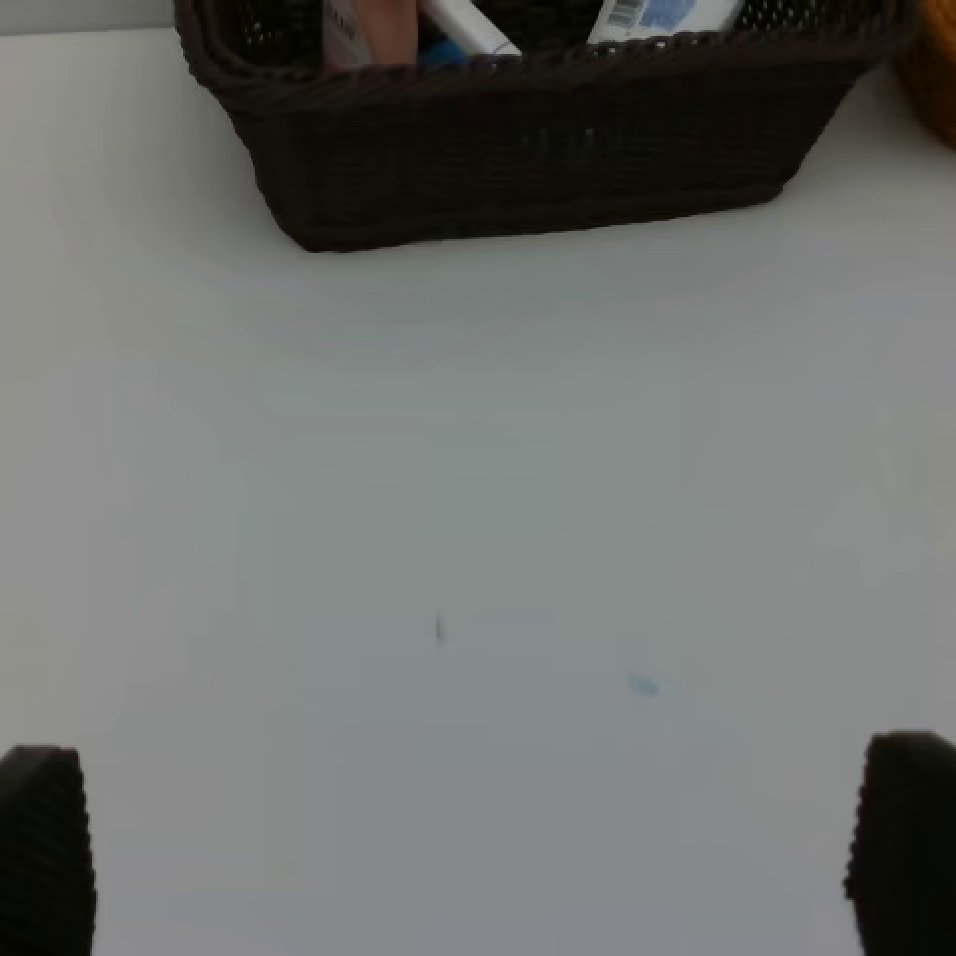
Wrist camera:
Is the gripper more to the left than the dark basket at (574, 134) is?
Yep.
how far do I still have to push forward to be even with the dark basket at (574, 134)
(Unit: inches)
14.8 inches.
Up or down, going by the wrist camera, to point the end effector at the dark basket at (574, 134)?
Up.
